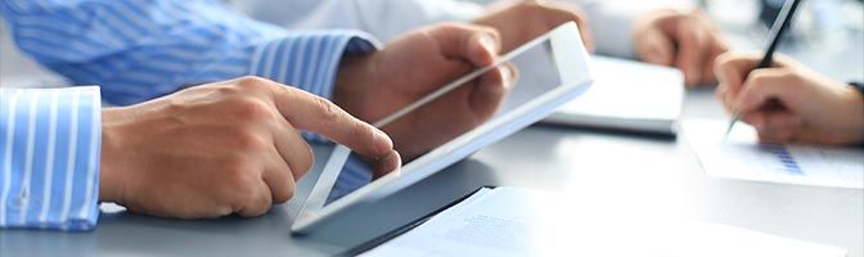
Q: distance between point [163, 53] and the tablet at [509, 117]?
around 0.479 m
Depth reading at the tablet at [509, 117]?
around 1.125 m
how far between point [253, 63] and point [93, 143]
around 0.375 m
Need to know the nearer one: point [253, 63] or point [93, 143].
point [93, 143]
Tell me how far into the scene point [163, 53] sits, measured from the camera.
around 1.508 m
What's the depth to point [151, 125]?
around 1.123 m
